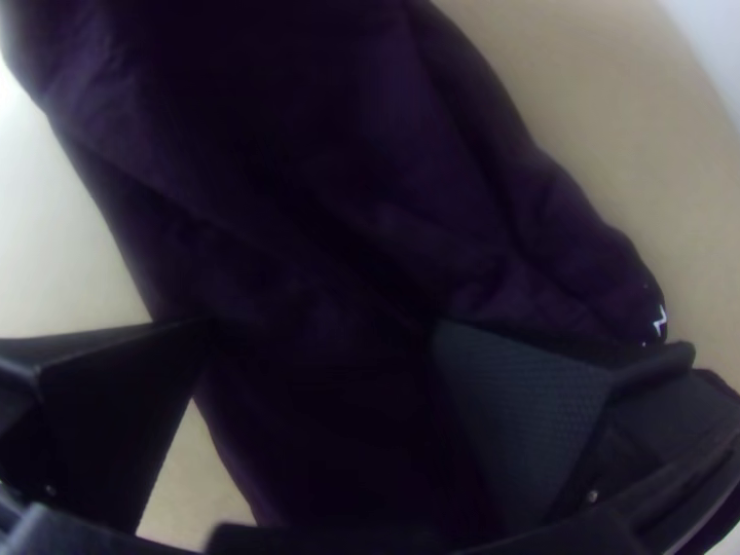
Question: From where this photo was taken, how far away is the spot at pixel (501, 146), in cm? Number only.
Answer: 10.5

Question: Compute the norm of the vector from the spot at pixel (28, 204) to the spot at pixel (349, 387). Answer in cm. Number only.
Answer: 14.2

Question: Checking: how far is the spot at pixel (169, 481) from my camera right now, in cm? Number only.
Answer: 10.0

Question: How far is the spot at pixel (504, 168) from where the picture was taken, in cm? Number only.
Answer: 10.7

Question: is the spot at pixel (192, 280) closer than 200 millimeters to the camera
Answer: yes

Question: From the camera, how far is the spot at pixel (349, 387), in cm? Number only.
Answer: 10.8

